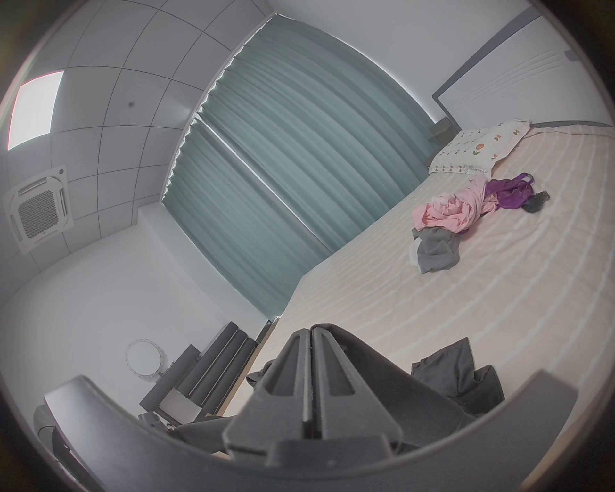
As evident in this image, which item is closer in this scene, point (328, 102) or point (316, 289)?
point (316, 289)

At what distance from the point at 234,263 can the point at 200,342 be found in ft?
4.13

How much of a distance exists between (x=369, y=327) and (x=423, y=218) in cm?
40.2

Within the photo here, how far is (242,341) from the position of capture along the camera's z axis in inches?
83.72

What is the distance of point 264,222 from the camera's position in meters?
1.94

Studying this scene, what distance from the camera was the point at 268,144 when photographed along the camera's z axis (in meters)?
1.56

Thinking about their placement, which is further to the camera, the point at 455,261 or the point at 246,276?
the point at 246,276

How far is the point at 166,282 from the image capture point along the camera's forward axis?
2.00 metres

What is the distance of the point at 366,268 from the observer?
32.28 inches

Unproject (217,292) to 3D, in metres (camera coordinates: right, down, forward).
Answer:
(-1.359, 0.699, 2.291)

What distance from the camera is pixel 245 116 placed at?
58.43 inches

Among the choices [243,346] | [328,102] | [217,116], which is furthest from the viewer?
[243,346]

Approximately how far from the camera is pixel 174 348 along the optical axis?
5.246ft

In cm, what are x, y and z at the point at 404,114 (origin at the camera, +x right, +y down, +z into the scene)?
(91.7, -123.7, 115.1)

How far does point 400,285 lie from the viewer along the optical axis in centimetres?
52.1

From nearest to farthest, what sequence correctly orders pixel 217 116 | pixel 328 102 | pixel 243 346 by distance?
pixel 328 102, pixel 217 116, pixel 243 346

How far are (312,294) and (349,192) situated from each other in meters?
1.04

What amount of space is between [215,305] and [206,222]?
47.86 inches

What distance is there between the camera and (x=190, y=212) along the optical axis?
2222 mm

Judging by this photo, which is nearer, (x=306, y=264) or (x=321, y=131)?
(x=321, y=131)

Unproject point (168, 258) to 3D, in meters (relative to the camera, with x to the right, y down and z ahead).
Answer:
(-2.123, 0.178, 2.070)

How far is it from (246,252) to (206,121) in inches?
72.23

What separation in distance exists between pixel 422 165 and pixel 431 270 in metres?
1.39
